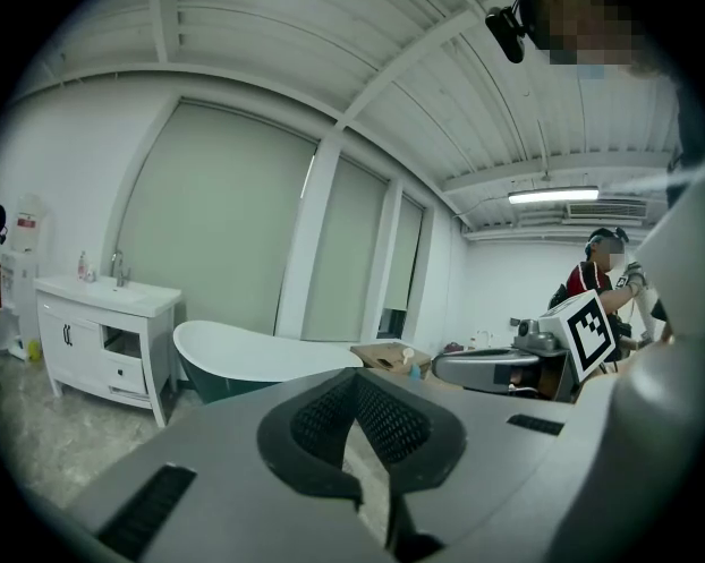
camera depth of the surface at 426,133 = 148.0 centimeters
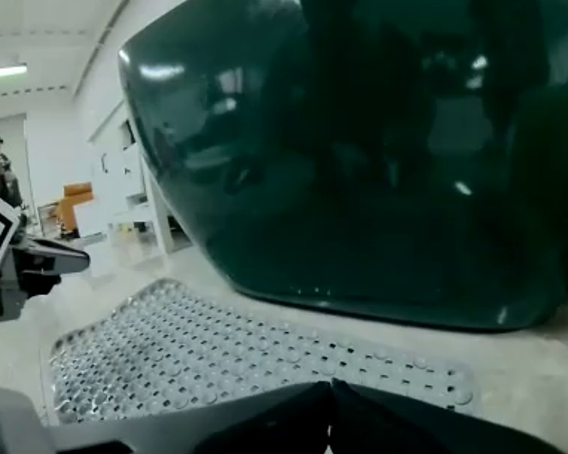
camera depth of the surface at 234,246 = 44.7 centimeters
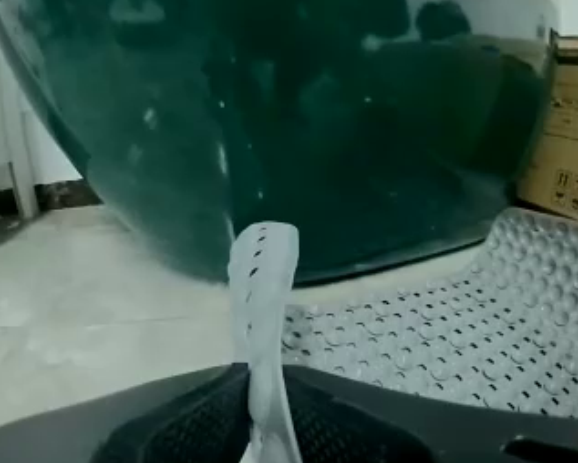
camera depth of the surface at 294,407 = 8.8 centimeters
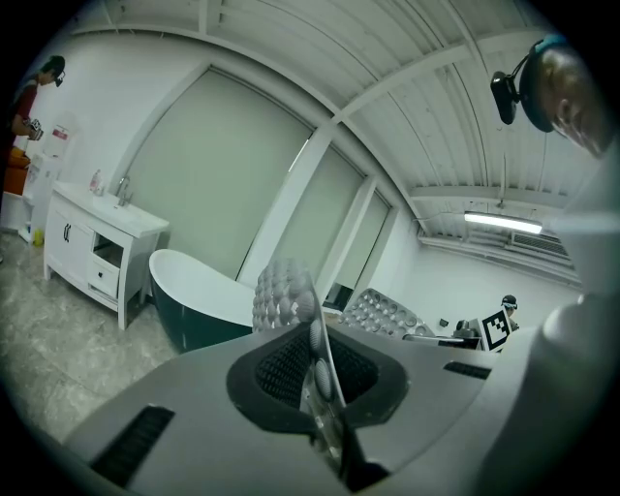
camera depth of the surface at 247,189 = 137.7 centimeters
